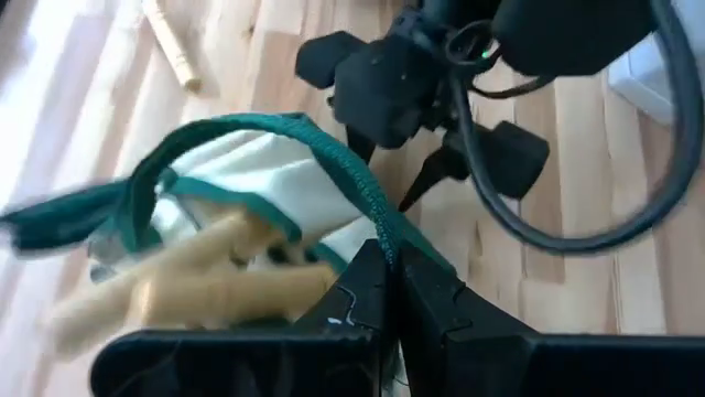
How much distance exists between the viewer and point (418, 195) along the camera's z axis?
0.28m

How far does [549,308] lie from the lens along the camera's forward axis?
0.30 m

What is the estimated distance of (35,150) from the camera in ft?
0.99

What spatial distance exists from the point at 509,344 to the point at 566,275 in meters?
0.33

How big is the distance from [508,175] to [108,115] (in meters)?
0.34

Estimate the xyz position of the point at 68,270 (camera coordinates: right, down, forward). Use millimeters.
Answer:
(-226, 55, 279)

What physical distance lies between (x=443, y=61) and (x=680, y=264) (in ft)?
1.04

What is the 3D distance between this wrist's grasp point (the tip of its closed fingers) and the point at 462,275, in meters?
0.22

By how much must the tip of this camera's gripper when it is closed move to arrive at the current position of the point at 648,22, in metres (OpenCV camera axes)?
(0.101, -0.087, 0.024)

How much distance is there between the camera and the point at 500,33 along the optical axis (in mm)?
145

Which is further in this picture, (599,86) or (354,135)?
(599,86)

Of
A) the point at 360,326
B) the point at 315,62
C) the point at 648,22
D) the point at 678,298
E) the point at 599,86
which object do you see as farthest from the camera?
the point at 599,86

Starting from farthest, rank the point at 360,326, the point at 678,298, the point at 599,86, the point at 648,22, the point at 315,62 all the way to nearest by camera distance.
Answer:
the point at 599,86
the point at 678,298
the point at 315,62
the point at 648,22
the point at 360,326

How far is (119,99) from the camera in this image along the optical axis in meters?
0.32

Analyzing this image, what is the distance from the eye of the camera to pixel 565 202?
0.33 meters

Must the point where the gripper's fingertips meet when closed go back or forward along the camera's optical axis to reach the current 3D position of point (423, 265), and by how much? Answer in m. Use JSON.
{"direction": "back", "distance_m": 0.024}

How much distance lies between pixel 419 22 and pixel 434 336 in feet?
0.60

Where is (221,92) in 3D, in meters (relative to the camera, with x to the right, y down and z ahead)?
(-0.124, -0.102, 0.332)

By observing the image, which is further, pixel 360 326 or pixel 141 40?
pixel 141 40

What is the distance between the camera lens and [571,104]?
1.191ft

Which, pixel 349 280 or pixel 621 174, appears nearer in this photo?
pixel 349 280

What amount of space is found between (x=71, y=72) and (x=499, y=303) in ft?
1.43

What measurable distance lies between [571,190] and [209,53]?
14.57 inches

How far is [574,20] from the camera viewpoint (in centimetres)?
13.4

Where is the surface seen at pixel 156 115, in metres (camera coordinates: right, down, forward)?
(-0.179, -0.078, 0.320)

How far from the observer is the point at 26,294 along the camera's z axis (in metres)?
0.27

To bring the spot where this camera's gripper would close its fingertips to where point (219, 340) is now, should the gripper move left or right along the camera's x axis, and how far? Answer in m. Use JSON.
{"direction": "left", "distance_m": 0.023}
